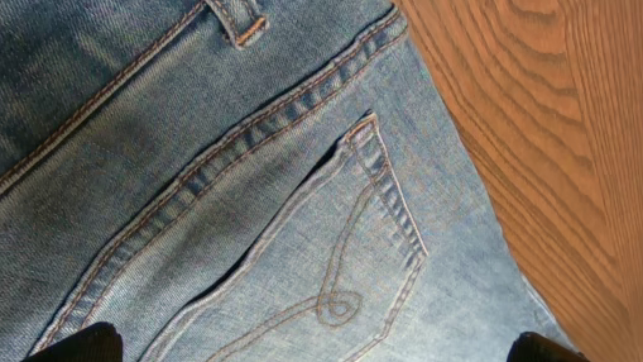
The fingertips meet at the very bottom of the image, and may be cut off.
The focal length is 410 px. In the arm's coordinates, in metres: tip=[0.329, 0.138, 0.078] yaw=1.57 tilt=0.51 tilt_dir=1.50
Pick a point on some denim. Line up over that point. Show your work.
Denim: pixel (196, 181)
Going straight down, the gripper lands at: (208, 198)
Gap right in the image ≈ -0.004 m
Gap up in the image ≈ 0.008 m
Image right, in the arm's axes = (cos(yaw), sin(yaw)) = (cos(1.57), sin(1.57)) = (0.001, 1.000)
Image up, in the arm's axes = (-sin(yaw), cos(yaw)) = (-1.000, 0.001)
Move = gap right × image right + gap up × image up = -0.004 × (0.001, 1.000) + 0.008 × (-1.000, 0.001) = (-0.008, -0.004) m
Goal = tip + move = (0.329, 0.138) + (-0.008, -0.004) = (0.321, 0.134) m
Distance to move = √((-0.008)² + (-0.004)²) = 0.009 m
Lined up already (within 0.02 m)? 0.009 < 0.02, so yes
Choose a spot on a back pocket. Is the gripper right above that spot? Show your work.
Back pocket: pixel (258, 344)
Going straight down, the gripper lands at: (208, 198)
Gap right in the image ≈ 0.014 m
Gap up in the image ≈ -0.083 m
Image right, in the arm's axes = (cos(yaw), sin(yaw)) = (cos(1.57), sin(1.57)) = (0.001, 1.000)
Image up, in the arm's axes = (-sin(yaw), cos(yaw)) = (-1.000, 0.001)
Move = gap right × image right + gap up × image up = 0.014 × (0.001, 1.000) + (-0.083) × (-1.000, 0.001) = (0.083, 0.014) m
Goal = tip + move = (0.329, 0.138) + (0.083, 0.014) = (0.412, 0.152) m
Distance to move = √(0.083² + 0.014²) = 0.084 m
Lined up (within 0.02 m)? 0.084 ≥ 0.02, so no
